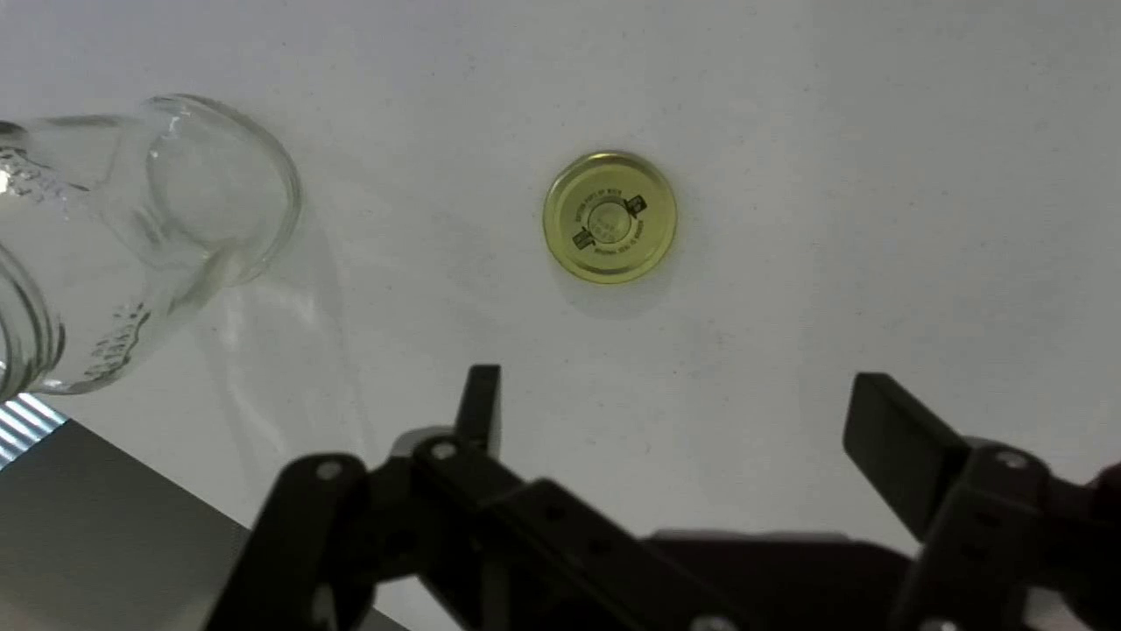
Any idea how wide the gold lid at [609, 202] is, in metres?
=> 0.064
